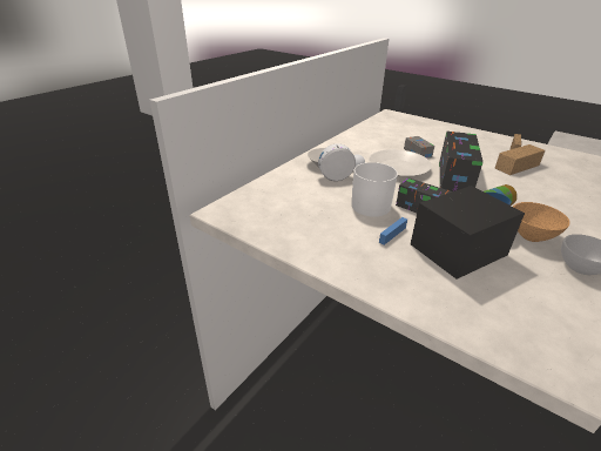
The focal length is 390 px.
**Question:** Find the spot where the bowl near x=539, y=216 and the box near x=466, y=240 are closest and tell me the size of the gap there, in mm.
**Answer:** 44 mm

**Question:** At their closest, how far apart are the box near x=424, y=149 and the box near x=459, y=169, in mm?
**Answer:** 32 mm

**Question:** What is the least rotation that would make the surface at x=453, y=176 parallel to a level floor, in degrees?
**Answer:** 90°

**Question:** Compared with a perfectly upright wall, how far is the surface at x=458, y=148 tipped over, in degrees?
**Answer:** 90°

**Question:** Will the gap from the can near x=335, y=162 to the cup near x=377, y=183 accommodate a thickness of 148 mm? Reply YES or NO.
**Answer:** NO

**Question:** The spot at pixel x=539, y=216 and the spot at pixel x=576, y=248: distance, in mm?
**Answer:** 93 mm

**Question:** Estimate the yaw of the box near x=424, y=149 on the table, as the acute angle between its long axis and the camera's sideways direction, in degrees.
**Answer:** 69°

